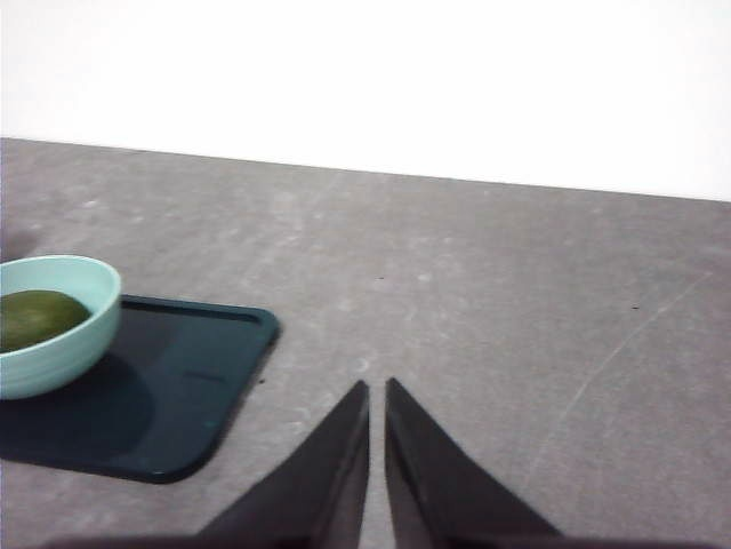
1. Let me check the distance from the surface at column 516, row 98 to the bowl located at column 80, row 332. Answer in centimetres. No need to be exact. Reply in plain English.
About 56 cm apart.
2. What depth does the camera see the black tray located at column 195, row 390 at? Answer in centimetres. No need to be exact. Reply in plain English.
Estimated at 35 cm.
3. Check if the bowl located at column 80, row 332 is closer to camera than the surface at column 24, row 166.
yes
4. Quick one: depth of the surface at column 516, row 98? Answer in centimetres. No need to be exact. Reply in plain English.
About 66 cm from the camera.
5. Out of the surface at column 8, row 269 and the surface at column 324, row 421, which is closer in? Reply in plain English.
Closer: the surface at column 324, row 421
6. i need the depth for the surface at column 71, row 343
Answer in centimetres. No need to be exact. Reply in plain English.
Its depth is about 31 cm.
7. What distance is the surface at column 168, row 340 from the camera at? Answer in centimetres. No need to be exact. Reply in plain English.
I'd say 40 cm.
